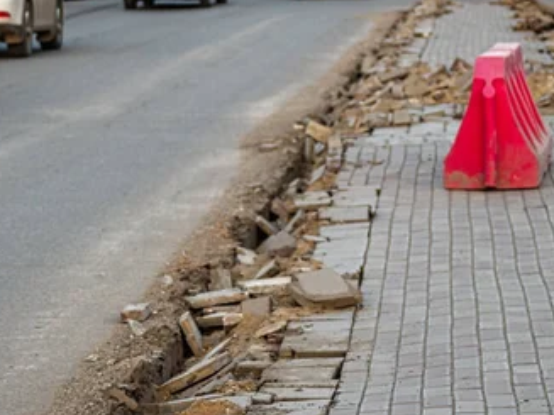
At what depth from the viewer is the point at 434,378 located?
8.87 meters

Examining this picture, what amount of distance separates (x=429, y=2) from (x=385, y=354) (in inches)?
1597

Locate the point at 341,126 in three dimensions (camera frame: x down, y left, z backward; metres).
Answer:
(-0.69, -0.55, -20.70)

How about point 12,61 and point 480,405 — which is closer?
point 480,405

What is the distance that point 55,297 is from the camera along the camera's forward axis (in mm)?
11742

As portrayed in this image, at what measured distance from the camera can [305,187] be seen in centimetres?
1708

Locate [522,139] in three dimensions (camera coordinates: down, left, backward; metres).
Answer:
(-0.42, -1.52, -15.07)

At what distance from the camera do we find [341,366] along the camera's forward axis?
928cm

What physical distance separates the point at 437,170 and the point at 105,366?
6960mm

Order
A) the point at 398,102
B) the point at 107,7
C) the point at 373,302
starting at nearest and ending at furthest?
the point at 373,302
the point at 398,102
the point at 107,7

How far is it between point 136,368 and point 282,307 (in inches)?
54.1

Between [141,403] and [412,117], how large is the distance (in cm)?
1157

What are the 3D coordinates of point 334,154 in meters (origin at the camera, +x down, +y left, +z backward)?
(-0.39, -0.42, -17.89)

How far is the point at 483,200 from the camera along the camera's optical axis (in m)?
14.7

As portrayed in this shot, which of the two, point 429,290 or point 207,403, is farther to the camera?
point 429,290

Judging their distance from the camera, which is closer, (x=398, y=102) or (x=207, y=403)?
(x=207, y=403)

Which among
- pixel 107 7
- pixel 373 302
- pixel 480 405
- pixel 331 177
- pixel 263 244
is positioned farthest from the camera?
pixel 107 7

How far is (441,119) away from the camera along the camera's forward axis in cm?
2080

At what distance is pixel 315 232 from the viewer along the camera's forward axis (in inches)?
536

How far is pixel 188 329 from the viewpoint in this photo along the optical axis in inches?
427

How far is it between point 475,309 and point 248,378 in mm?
1472

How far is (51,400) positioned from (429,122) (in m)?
11.6

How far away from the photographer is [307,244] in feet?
43.3
